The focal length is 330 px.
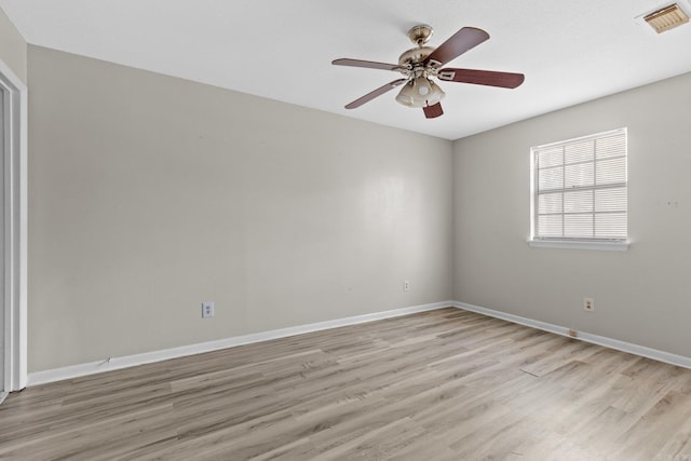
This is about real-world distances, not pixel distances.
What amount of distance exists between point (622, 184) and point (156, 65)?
4.19 metres

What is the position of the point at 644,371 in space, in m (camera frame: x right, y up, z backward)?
(2.27, -1.08, -2.48)

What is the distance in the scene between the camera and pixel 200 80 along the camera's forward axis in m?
2.82

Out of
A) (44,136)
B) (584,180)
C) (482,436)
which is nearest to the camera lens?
(482,436)

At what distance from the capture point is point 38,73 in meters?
2.29

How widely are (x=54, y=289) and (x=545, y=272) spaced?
444 cm

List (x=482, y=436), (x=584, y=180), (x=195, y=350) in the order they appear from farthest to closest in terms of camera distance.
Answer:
1. (x=584, y=180)
2. (x=195, y=350)
3. (x=482, y=436)

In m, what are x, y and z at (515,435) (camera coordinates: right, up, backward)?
(0.90, -1.08, -1.72)

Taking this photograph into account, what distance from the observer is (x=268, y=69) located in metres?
2.62

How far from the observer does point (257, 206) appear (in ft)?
10.3

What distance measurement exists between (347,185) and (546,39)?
2146 millimetres

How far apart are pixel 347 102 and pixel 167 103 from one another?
1609 mm

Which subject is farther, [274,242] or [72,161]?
[274,242]

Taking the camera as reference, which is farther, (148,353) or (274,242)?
(274,242)

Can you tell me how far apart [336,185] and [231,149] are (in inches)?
45.2

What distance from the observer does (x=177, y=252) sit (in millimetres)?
2760

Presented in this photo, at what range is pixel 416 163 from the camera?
427 centimetres

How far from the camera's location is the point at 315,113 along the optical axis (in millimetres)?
3469

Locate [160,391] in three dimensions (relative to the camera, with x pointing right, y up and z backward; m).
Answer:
(-1.23, -1.07, -2.17)

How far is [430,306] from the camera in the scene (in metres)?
4.38

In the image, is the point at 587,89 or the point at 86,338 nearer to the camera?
the point at 86,338

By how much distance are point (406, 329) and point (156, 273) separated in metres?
2.47

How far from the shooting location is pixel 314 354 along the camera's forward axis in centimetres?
281
